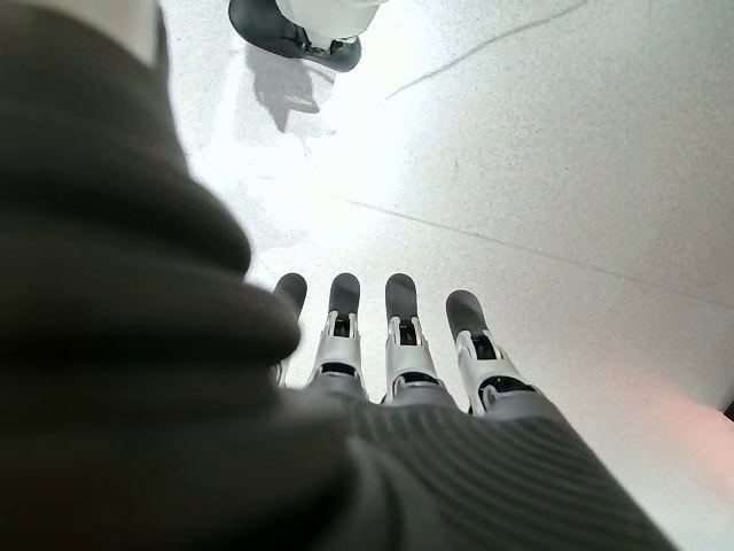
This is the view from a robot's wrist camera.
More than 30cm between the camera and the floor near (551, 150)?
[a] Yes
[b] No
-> a
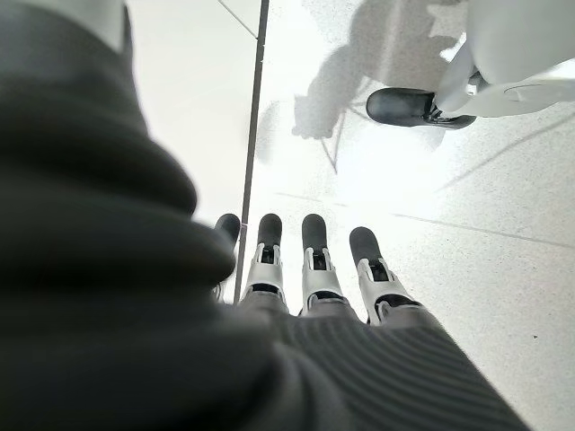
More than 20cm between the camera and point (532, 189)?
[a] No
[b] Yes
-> b
